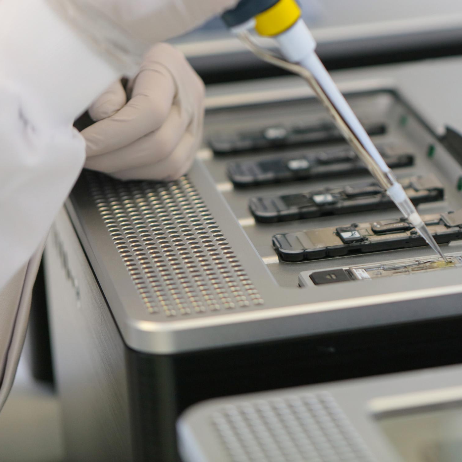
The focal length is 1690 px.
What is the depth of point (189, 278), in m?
0.793
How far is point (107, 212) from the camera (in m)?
0.873
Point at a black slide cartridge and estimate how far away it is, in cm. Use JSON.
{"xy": [404, 267], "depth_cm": 82.5}
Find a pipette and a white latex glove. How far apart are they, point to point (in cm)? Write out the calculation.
Pipette: pixel (303, 61), depth ≈ 82.4 cm
White latex glove: pixel (149, 121), depth ≈ 88.7 cm
Difference across the image ≈ 9.0 cm
Depth difference = 88.7 - 82.4 = 6.3 cm
Total distance = sqrt(difference across the image^2 + depth difference^2) = sqrt(9.0^2 + 6.3^2) = 11.0 cm
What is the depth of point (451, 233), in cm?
85.5
